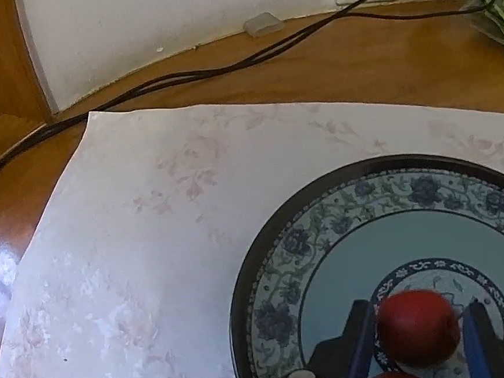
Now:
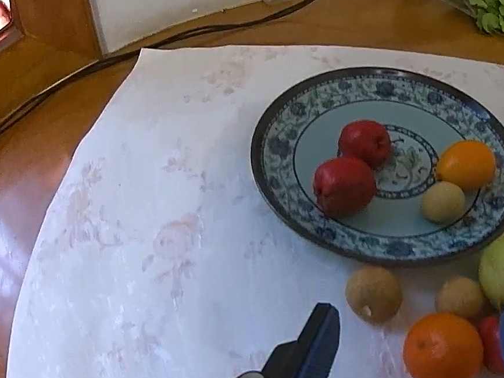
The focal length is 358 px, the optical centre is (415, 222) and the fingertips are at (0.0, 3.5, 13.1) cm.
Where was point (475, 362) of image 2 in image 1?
out of view
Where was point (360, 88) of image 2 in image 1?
[388, 191]
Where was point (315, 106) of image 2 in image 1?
[323, 232]
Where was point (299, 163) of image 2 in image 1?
[307, 347]
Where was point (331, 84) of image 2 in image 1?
[343, 189]
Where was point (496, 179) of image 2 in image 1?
out of view
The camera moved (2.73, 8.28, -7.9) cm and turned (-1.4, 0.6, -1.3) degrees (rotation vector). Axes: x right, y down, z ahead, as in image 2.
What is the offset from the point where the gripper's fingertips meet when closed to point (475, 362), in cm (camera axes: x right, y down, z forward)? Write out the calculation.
In image 1: out of view, so can't triangulate
Estimated depth: about 14.6 cm
Right of the camera: about 2.6 cm
Down from the camera: about 6.1 cm
From the fingertips = (right, down, depth) - fingertips = (2.6, 6.1, 14.6) - (0.0, 3.5, 13.1) = (2.6, 2.6, 1.5) cm
Would the fingertips close on that exact spot? no
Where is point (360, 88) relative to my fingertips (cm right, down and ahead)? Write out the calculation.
In image 1: (388, 191)
Lens distortion: too large to triangulate
Estimated depth: about 26.1 cm
Right of the camera: about -4.3 cm
Down from the camera: about -10.4 cm
From the fingertips = (right, down, depth) - fingertips = (-4.3, -10.4, 26.1) - (0.0, 3.5, 13.1) = (-4.3, -13.9, 13.0) cm
Would the fingertips close on that exact spot? no
